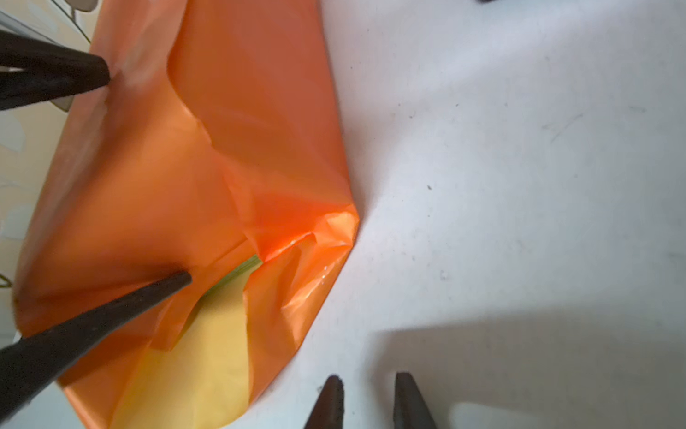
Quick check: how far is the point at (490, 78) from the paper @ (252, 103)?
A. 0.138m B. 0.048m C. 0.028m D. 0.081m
D.
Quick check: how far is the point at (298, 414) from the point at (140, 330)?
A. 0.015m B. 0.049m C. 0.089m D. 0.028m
C.
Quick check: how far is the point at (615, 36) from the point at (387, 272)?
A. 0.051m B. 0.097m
B.
